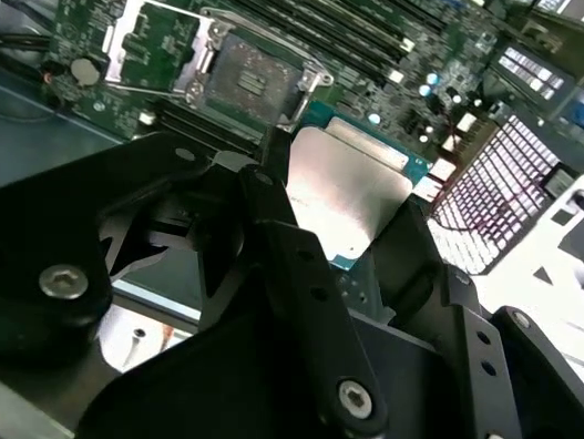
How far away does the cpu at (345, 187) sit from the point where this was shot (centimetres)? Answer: Maybe 14.4 cm.
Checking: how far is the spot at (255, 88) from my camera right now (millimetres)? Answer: About 326 mm.
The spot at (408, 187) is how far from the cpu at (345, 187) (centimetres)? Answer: I get 2.1 cm.
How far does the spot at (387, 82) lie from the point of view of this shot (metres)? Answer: 0.313 m, roughly.
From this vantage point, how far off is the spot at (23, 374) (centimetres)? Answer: I'd estimate 5.9 cm.
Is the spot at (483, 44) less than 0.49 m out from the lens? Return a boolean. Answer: True
